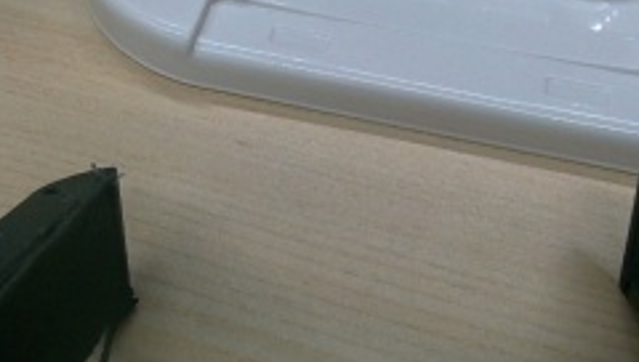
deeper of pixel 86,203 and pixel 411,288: Pixel 411,288.
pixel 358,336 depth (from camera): 97 mm.
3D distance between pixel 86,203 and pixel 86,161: 43 mm.
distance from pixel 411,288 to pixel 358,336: 12 mm.
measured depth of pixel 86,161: 112 mm.
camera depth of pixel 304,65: 109 mm.
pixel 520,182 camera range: 109 mm.
